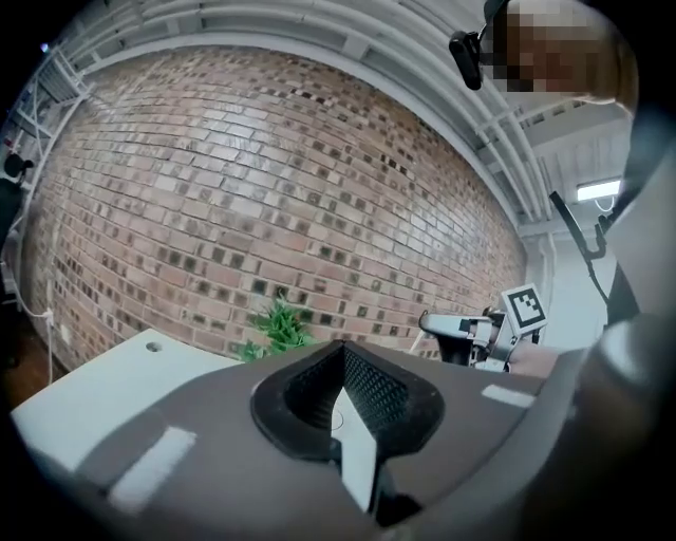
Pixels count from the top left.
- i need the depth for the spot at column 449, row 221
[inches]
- Estimated at 33 inches.
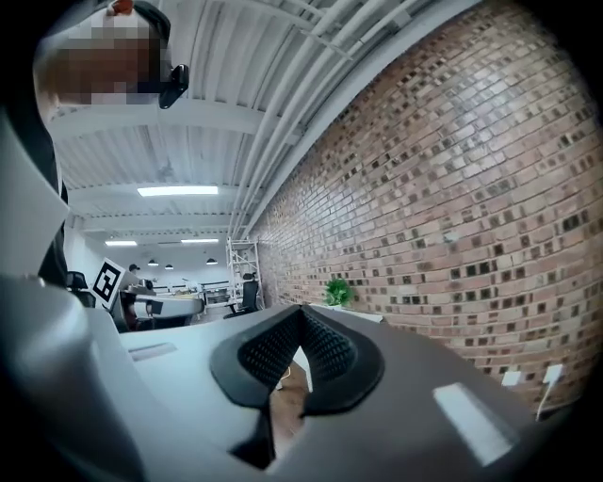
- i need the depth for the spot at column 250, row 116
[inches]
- Estimated at 49 inches.
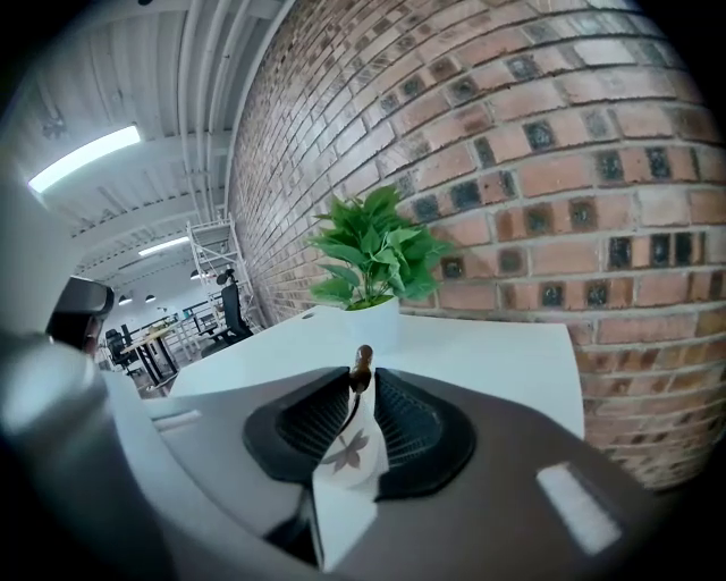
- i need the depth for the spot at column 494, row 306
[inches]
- Estimated at 10 inches.
